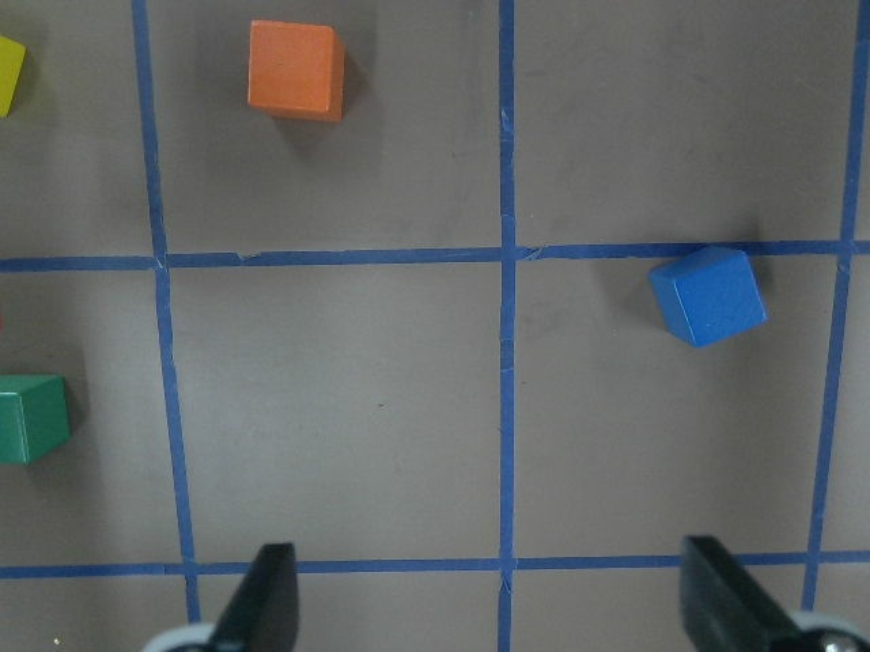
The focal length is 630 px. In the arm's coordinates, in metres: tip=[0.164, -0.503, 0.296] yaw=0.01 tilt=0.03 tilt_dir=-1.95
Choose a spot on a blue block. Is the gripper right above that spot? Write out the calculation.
Blue block: at (704, 291)
Going straight down, the gripper lands at: (461, 355)
Error right in the image ≈ 0.153 m
Error up in the image ≈ 0.048 m
Image right, in the arm's axes = (cos(yaw), sin(yaw)) = (cos(0.01), sin(0.01)) = (1.000, 0.010)
Image up, in the arm's axes = (-sin(yaw), cos(yaw)) = (-0.010, 1.000)
Move = error right · image right + error up · image up = 0.153 · (1.000, 0.010) + 0.048 · (-0.010, 1.000) = (0.153, 0.050) m
New position = tip + move = (0.164, -0.503) + (0.153, 0.050) = (0.317, -0.453) m
Distance to move = √(0.153² + 0.050²) = 0.161 m
Lined up (within 0.02 m)? 0.161 ≥ 0.02, so no
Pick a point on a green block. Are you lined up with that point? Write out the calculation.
Green block: at (34, 424)
Going straight down, the gripper lands at: (461, 355)
Error right in the image ≈ -0.290 m
Error up in the image ≈ -0.036 m
Image right, in the arm's axes = (cos(yaw), sin(yaw)) = (cos(0.01), sin(0.01)) = (1.000, 0.010)
Image up, in the arm's axes = (-sin(yaw), cos(yaw)) = (-0.010, 1.000)
Move = error right · image right + error up · image up = -0.290 · (1.000, 0.010) + (-0.036) · (-0.010, 1.000) = (-0.290, -0.039) m
New position = tip + move = (0.164, -0.503) + (-0.290, -0.039) = (-0.126, -0.542) m
Distance to move = √((-0.290)² + (-0.039)²) = 0.293 m
Lined up (within 0.02 m)? 0.293 ≥ 0.02, so no
